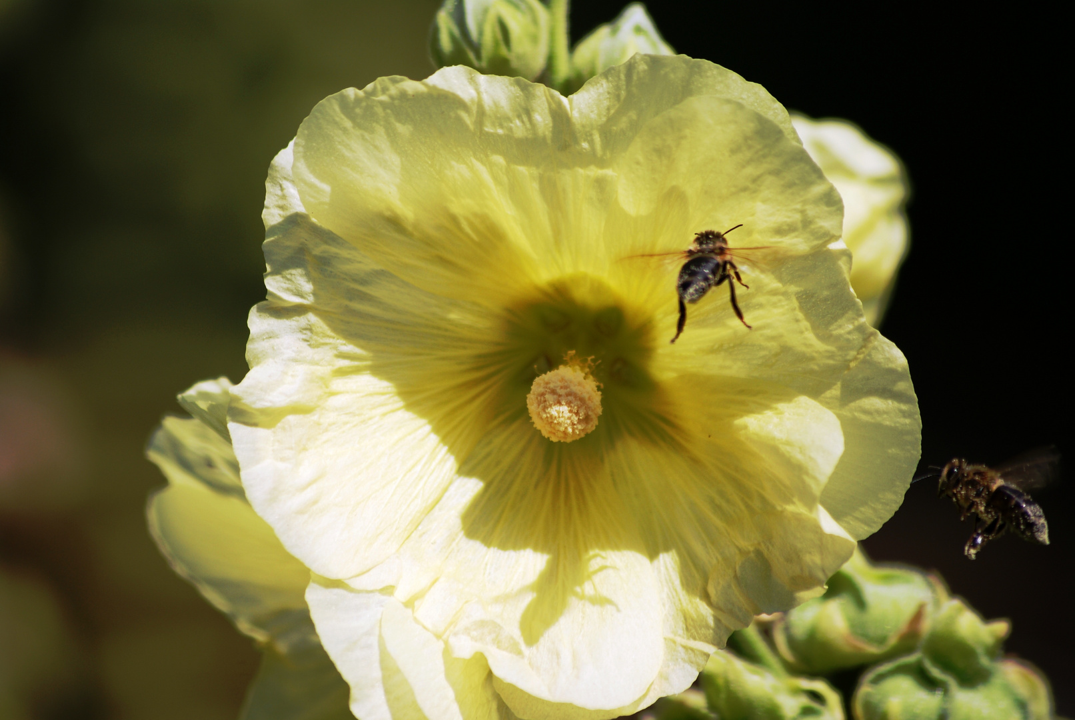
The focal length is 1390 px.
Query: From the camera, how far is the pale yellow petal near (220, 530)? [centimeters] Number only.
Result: 17.5
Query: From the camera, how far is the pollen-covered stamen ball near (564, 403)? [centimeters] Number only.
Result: 16.4
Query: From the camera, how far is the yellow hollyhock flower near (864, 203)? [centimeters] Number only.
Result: 18.8
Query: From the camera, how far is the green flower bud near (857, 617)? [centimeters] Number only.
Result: 16.6
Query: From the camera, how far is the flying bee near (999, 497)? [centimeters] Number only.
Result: 16.7
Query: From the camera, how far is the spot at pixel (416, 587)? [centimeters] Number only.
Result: 15.6
